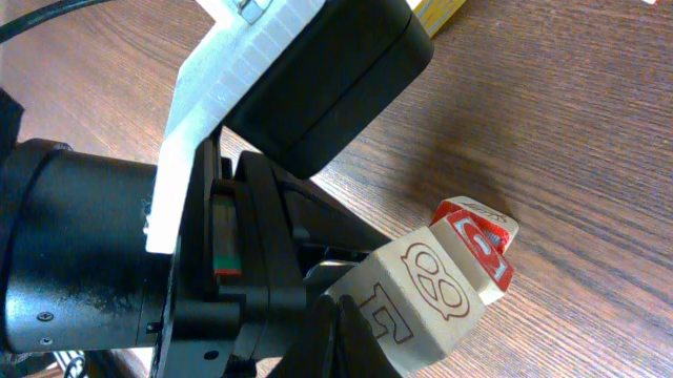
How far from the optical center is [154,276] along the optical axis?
93 millimetres

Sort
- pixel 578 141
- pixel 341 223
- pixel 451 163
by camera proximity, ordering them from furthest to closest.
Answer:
1. pixel 451 163
2. pixel 578 141
3. pixel 341 223

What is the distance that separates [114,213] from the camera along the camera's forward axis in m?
0.091

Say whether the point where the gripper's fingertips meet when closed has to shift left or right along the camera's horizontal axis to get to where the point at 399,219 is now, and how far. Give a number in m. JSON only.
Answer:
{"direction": "right", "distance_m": 0.036}

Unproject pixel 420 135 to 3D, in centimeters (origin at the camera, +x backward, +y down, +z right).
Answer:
(-17.7, -2.7, 4.5)

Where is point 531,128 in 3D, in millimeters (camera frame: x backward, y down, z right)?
(-150, -26, 87)

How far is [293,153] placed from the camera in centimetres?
8.4

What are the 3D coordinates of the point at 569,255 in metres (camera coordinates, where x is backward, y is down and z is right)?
(-0.143, 0.029, 0.100)

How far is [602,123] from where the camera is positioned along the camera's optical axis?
136 mm

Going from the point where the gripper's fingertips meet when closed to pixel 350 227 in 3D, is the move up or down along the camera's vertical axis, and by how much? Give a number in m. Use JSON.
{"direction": "up", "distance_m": 0.021}

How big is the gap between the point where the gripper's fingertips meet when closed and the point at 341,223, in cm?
3.4

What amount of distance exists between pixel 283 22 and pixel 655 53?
14.6 cm

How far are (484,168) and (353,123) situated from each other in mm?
101

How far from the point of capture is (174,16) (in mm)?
289

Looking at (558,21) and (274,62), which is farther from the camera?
(558,21)

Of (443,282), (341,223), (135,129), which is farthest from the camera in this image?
(135,129)

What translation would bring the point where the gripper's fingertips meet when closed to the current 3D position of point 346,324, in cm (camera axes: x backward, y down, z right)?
(2.1, -0.5, 0.3)

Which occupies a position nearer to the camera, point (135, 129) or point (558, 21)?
point (558, 21)

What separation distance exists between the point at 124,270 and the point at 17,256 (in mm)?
23

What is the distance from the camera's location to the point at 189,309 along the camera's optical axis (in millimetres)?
66

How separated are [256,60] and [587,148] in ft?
0.458

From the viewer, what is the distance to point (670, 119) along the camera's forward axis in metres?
0.125

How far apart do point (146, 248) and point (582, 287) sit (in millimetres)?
164

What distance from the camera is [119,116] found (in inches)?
13.57

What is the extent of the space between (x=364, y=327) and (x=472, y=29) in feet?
0.492

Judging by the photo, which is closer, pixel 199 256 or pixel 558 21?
pixel 199 256

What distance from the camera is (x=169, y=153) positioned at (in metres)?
0.085
